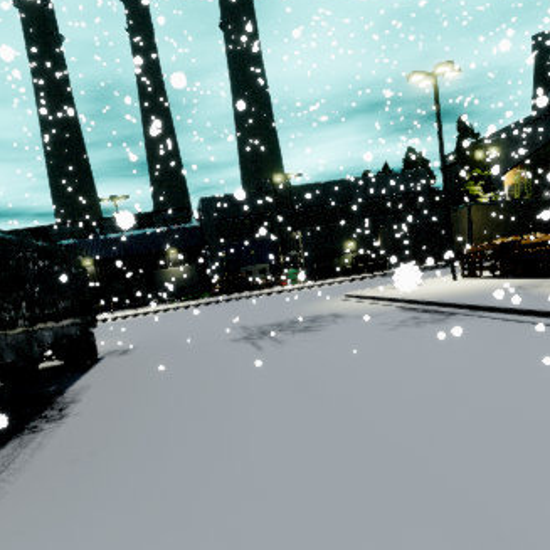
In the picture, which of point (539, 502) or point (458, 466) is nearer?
point (539, 502)

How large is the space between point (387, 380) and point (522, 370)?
2289 millimetres

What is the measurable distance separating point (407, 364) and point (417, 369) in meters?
0.60

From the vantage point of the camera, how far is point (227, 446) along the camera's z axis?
7.31m

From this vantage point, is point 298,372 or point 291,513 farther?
point 298,372

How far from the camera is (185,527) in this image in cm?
501

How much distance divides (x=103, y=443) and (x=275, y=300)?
29.4m

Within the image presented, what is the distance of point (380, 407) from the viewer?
8081 millimetres

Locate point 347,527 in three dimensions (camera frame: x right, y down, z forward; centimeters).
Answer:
(65, 227, 454)

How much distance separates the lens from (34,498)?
6440 mm

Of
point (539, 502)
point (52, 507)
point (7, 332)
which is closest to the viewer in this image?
point (539, 502)

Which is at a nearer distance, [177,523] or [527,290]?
[177,523]

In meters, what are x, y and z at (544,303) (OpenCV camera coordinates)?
(7.39, 0.87, 14.74)

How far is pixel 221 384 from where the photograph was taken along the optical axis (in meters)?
11.7

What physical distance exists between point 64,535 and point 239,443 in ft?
9.04

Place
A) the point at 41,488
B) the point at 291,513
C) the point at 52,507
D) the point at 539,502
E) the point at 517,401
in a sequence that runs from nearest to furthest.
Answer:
the point at 539,502 < the point at 291,513 < the point at 52,507 < the point at 41,488 < the point at 517,401

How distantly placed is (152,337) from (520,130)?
66.4 meters

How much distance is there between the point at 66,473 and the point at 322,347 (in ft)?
28.2

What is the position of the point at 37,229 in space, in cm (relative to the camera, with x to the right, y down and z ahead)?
(-2745, -476, 6410)

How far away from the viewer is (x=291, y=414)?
333 inches

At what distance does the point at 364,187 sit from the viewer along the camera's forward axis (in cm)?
6034

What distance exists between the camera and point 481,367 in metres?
9.69

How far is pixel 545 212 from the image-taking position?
5.49 m
